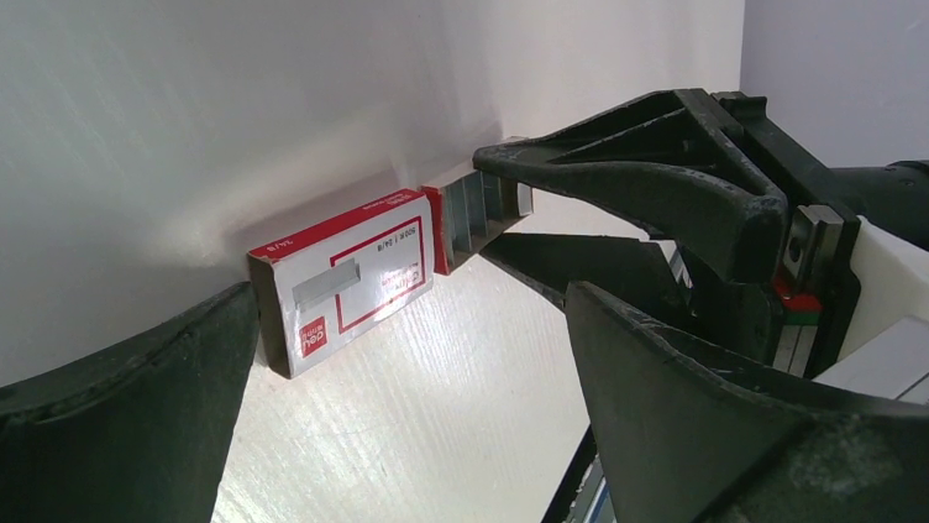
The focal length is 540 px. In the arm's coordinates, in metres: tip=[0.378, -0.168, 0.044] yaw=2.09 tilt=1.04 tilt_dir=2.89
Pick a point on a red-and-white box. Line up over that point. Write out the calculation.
Red-and-white box: pixel (337, 276)
Spot straight below the gripper: (346, 276)
Gap right in the image ≈ -0.003 m
Gap up in the image ≈ 0.001 m
Image right, in the arm's axes = (cos(yaw), sin(yaw)) = (cos(2.09), sin(2.09)) = (-0.496, 0.868)
Image up, in the arm's axes = (-sin(yaw), cos(yaw)) = (-0.868, -0.496)
Move = gap right × image right + gap up × image up = -0.003 × (-0.496, 0.868) + 0.001 × (-0.868, -0.496) = (0.001, -0.003) m
Target = tip + move = (0.378, -0.168) + (0.001, -0.003) = (0.379, -0.171) m
Length of the move = √(0.001² + (-0.003)²) = 0.003 m
Lined up to begin with (within 0.02 m)? 0.003 < 0.02, so yes
